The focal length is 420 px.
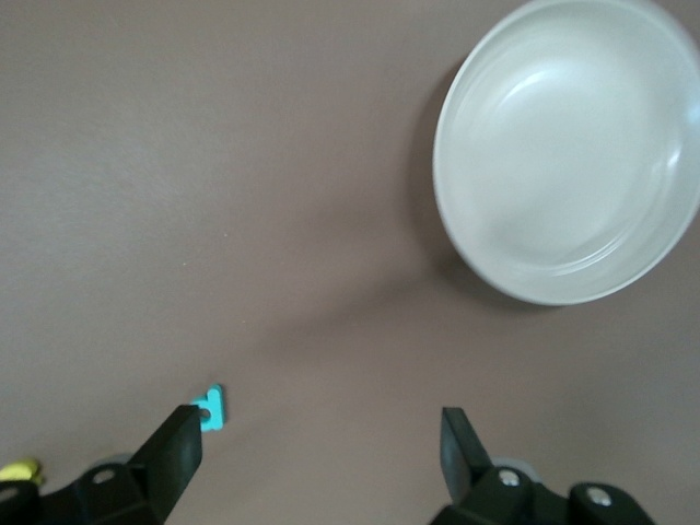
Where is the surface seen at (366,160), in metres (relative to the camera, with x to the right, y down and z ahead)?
(0.009, -0.069, 0.283)

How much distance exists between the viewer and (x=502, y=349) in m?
0.32

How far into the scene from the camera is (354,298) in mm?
299

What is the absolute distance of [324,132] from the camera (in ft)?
0.91

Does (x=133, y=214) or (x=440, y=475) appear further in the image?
(x=440, y=475)

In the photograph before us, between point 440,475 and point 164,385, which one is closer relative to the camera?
point 164,385

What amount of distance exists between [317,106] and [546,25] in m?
0.15

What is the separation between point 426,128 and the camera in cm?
28.3

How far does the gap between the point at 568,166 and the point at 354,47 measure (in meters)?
0.17

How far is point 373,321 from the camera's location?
304 millimetres

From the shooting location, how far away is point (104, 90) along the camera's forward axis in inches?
10.12

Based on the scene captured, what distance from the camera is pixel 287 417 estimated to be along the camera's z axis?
31.0 centimetres

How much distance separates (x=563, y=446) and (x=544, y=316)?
0.12 meters

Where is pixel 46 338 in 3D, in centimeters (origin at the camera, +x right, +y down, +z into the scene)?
(-20.5, 5.0, 28.0)

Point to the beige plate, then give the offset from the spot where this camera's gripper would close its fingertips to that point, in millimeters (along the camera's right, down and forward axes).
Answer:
(568,147), offset (160, -141, 128)

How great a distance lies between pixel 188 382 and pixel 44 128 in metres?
0.19

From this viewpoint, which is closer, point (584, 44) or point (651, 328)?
point (584, 44)

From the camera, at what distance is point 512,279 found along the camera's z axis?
29.4cm
